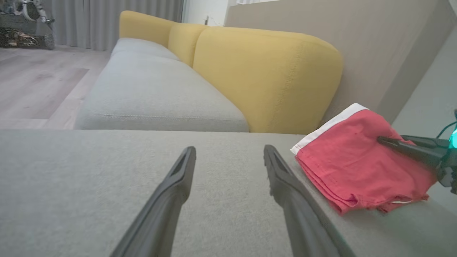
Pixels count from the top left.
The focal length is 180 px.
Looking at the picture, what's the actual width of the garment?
0.146 m

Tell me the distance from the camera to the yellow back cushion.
0.667 m

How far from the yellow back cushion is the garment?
0.475 m

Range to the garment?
0.285 m

